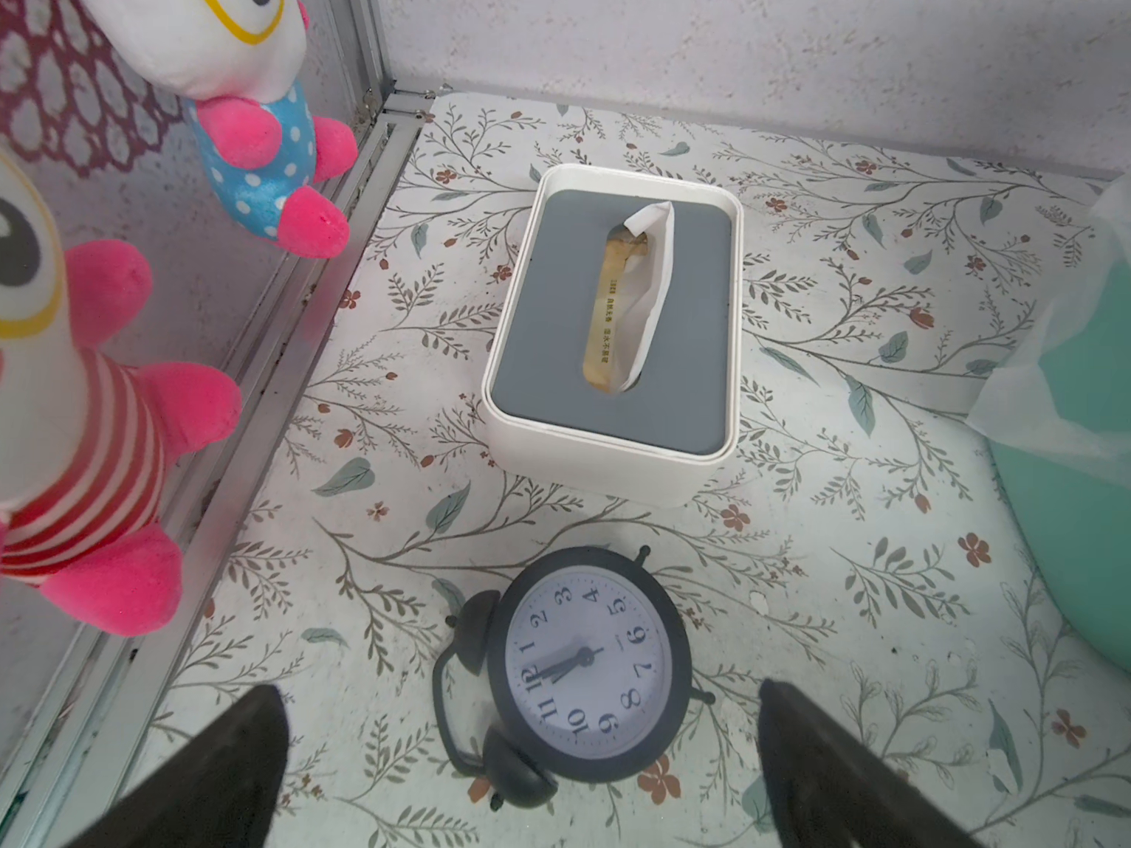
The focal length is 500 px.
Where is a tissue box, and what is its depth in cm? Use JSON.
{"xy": [639, 444], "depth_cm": 22.1}
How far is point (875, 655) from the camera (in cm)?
23.5
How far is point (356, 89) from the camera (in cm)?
44.6
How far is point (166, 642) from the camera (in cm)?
24.3
